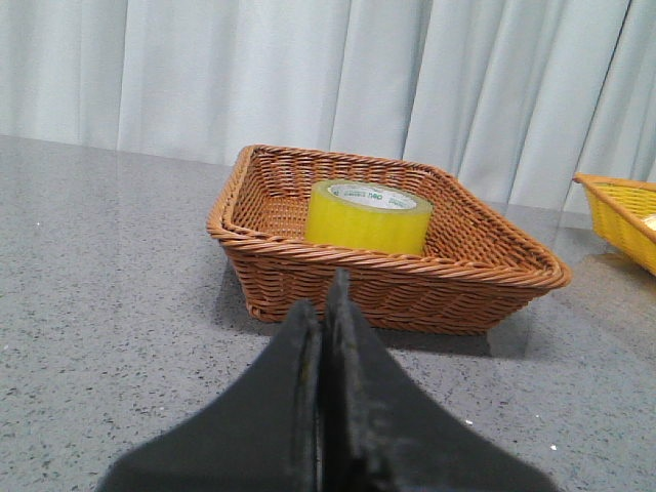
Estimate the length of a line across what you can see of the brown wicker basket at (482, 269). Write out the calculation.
Real size ≈ 24.0 cm
Edges: (209, 229), (550, 252)
Size in pixels = sqrt((550 - 209)^2 + (252 - 229)^2) = 342 px
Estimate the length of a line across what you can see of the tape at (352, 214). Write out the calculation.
Real size ≈ 10.4 cm
Edges: (309, 208), (428, 224)
Size in pixels = sqrt((428 - 309)^2 + (224 - 208)^2) = 120 px
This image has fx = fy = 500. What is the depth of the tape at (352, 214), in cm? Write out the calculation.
Distance from the camera = focal length * real size / size in pixels = 500 * 10.4 / 120 = 43.3 cm
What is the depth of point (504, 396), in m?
0.301
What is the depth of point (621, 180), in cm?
67.1
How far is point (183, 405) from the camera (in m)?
0.252
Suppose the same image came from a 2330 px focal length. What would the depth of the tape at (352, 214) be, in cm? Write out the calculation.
Distance from the camera = focal length * real size / size in pixels = 2330 * 10.4 / 120 = 201.9 cm
